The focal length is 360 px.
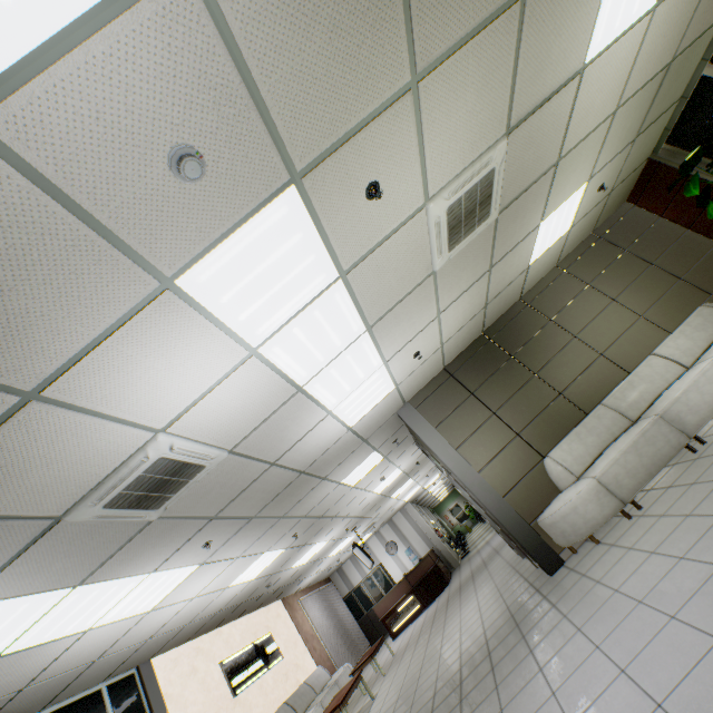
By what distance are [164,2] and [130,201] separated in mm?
787

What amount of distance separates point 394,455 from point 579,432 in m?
4.30

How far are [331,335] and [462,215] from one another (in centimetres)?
178

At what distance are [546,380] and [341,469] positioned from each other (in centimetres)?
401

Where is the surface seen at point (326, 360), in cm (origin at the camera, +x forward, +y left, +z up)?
(384, 32, -4)

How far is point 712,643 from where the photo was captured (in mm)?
2016

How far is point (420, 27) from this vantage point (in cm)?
208

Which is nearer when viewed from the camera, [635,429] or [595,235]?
[635,429]

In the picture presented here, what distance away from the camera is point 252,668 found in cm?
878

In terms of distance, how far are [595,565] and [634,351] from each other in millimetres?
3619

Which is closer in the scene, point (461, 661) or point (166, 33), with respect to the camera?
point (166, 33)

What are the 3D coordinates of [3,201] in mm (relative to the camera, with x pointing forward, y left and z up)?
(1445, 1430, 630)

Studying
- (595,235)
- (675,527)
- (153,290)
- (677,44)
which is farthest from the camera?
(595,235)

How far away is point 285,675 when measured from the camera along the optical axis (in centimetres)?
969

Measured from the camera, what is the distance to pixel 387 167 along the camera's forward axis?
2611 mm

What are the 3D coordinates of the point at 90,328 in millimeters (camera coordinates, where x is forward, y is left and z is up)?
(2004, 1494, 160)

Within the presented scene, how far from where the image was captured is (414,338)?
16.2 ft

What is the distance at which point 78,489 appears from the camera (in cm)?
276

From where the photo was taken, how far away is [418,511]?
17.7 metres

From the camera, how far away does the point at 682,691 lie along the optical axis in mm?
1920

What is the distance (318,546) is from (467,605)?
4261 millimetres

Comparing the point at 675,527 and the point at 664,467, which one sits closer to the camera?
the point at 675,527

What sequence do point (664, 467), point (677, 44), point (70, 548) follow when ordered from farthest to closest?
point (664, 467), point (677, 44), point (70, 548)
